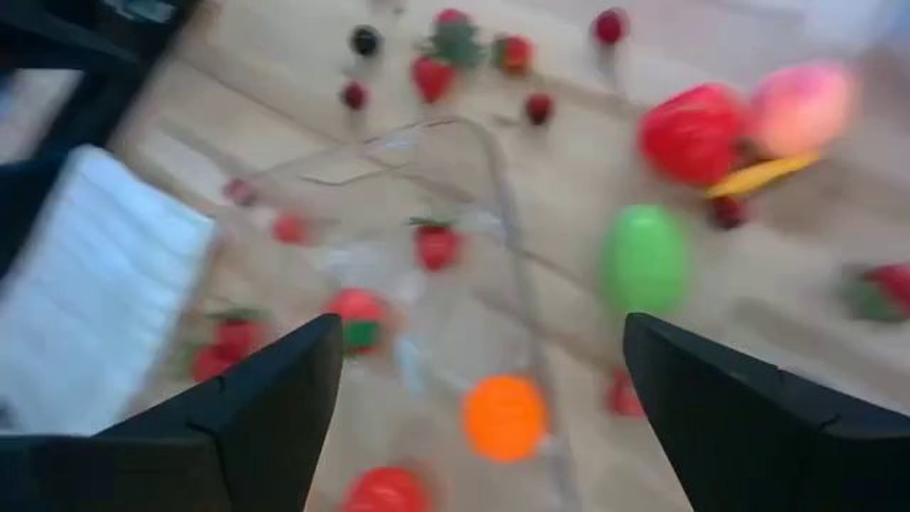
**Turn the picture upside down. Is the orange ball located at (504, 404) now to the left or right of the green fruit located at (646, 263)?**
right

**If I stand where the camera is, which way do I move my hand to go from the orange ball to the green fruit located at (646, 263), left or right?**
right

